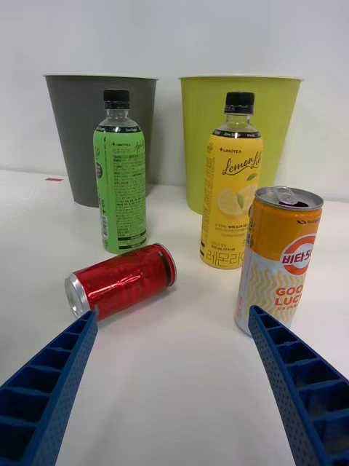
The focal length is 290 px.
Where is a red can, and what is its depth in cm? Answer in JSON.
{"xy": [123, 280], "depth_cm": 27.1}
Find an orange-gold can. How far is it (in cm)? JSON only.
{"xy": [280, 261], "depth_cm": 22.1}
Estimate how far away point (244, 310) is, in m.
0.260
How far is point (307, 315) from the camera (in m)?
0.295
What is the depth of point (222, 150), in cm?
30.4
